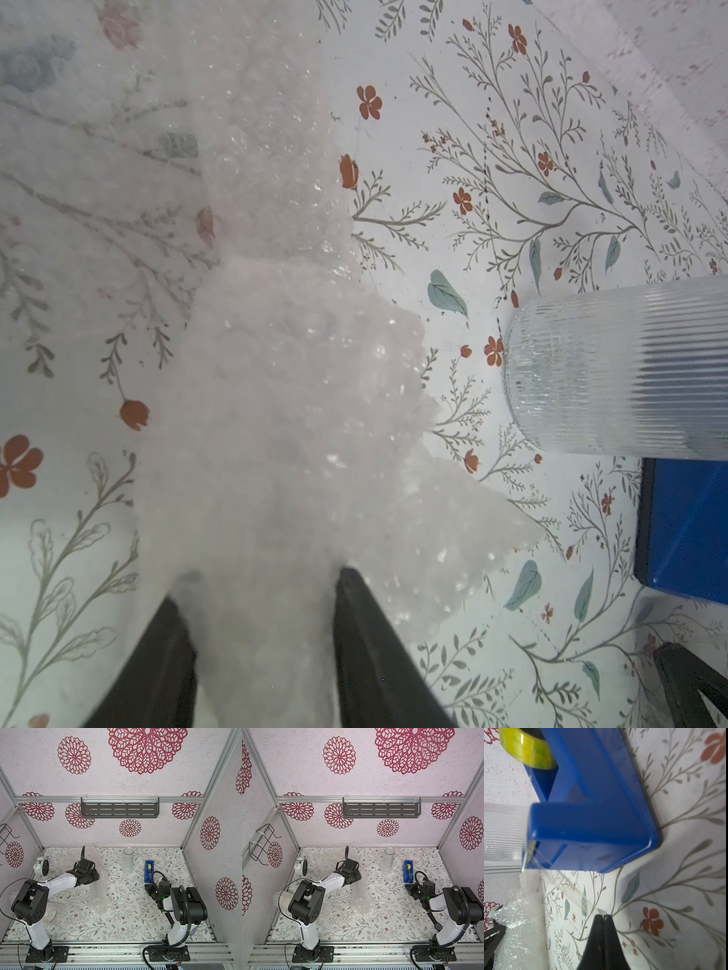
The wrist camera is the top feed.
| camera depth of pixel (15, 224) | 10.6 centimetres |
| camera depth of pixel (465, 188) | 23.0 centimetres |
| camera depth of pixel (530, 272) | 25.9 centimetres |
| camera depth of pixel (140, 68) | 13.0 centimetres |
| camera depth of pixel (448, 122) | 22.4 centimetres |
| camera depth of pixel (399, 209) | 20.2 centimetres |
